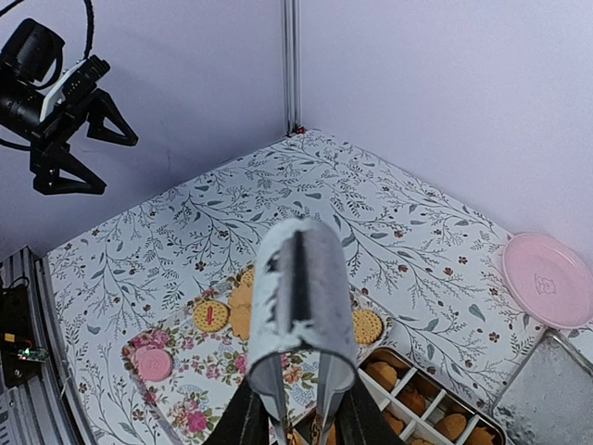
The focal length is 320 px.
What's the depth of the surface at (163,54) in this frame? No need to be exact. 52 centimetres.
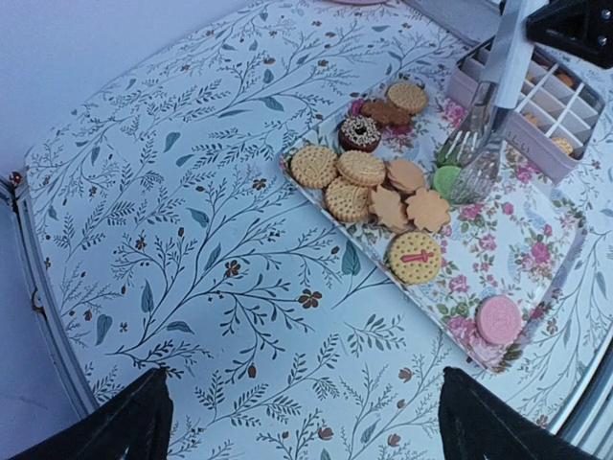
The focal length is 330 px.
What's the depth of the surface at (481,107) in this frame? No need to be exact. 23 centimetres.
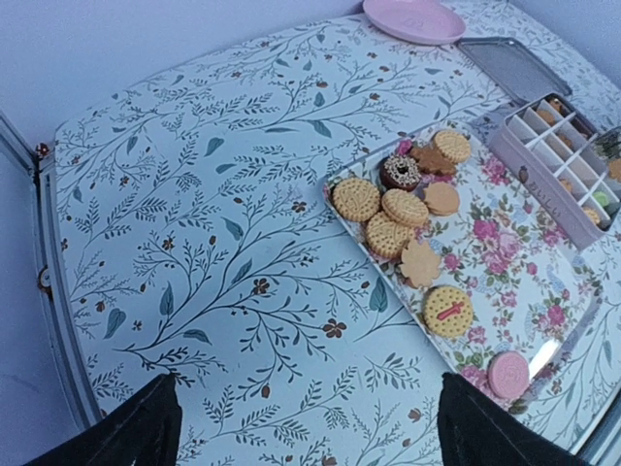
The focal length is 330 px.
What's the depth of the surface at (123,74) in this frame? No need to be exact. 42 centimetres.
